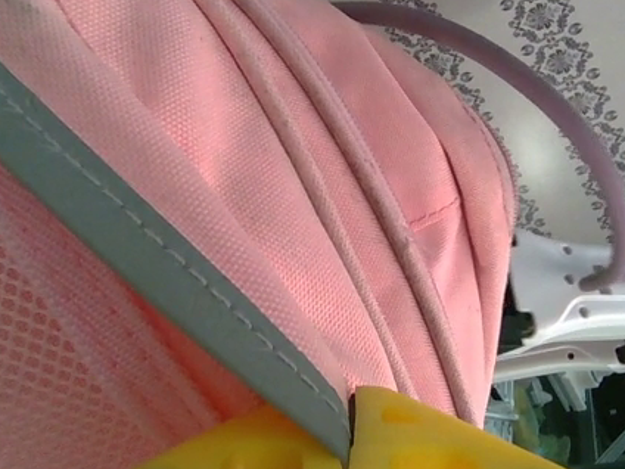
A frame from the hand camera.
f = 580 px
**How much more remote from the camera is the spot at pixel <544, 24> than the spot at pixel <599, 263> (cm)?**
32.6 cm

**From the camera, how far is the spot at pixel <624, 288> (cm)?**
30.5 cm

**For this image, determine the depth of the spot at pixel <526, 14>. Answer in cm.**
63.2 cm

